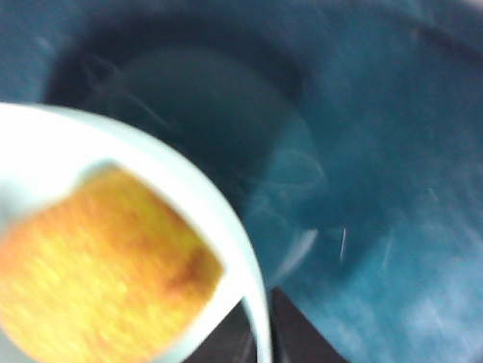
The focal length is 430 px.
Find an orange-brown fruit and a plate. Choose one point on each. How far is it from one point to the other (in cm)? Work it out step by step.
Orange-brown fruit: at (100, 272), depth ≈ 10.9 cm
Plate: at (4, 167), depth ≈ 12.9 cm
Offset across the image ≈ 4.6 cm
Depth offset = 12.9 - 10.9 = 2.0 cm
Total distance = sqrt(offset across the image^2 + depth offset^2) = sqrt(4.6^2 + 2.0^2) = 5.0 cm
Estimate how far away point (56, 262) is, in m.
0.110
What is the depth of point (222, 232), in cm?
13.0
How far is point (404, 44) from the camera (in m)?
0.117
